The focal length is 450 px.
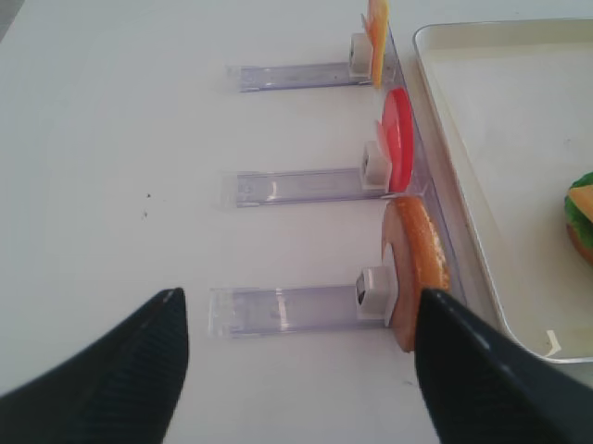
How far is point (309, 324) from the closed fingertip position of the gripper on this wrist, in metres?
0.211

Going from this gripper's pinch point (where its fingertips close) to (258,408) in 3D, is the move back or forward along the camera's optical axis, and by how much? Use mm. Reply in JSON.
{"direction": "forward", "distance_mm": 171}

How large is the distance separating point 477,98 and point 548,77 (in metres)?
0.083

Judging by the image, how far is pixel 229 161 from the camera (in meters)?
0.419

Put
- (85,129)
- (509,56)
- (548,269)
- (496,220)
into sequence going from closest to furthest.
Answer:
1. (548,269)
2. (496,220)
3. (85,129)
4. (509,56)

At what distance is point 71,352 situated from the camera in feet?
1.037

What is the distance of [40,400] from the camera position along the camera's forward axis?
2.66 inches

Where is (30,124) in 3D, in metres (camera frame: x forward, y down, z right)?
(0.454, -0.077, -0.265)

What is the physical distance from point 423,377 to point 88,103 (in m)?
0.458

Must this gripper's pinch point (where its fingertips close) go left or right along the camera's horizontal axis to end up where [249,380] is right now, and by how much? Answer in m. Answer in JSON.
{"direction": "left", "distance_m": 0.033}

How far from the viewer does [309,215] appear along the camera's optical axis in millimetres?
381

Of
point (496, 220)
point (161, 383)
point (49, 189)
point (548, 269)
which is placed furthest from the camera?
point (49, 189)

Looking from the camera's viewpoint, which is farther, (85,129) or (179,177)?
(85,129)

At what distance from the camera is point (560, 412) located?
6.5 centimetres

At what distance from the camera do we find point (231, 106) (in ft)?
1.520

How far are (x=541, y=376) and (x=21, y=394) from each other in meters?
0.083

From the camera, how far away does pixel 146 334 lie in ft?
0.309

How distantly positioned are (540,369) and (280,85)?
43.4 centimetres

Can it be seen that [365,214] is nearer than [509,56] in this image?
Yes

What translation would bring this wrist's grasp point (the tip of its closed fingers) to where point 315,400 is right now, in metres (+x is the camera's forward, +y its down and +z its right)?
(0.173, 0.100, 0.010)

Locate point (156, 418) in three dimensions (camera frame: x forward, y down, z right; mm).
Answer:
(102, 48, -32)

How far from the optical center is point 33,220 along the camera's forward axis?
384mm

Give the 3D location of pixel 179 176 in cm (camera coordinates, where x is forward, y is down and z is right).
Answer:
(40.9, -2.3, -10.7)

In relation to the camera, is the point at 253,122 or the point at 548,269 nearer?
the point at 548,269

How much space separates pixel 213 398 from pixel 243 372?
0.024 metres

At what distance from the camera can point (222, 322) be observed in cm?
32.7

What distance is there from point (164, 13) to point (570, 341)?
1.799 ft
